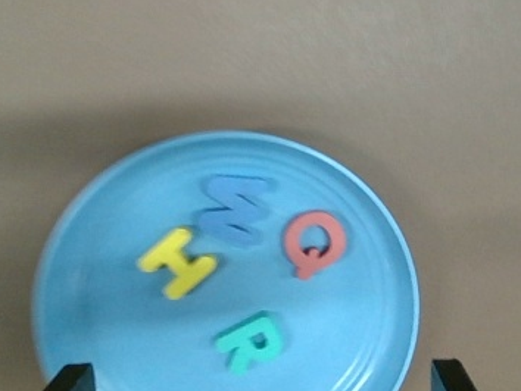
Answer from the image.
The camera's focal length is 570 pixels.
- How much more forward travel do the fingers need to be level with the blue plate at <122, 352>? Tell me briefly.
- Close to 14.2 centimeters.
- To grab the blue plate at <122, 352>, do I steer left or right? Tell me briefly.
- Easy: left.
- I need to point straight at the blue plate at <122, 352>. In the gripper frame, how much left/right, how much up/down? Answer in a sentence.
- Move the gripper 8.6 centimeters left and 6.2 centimeters down.
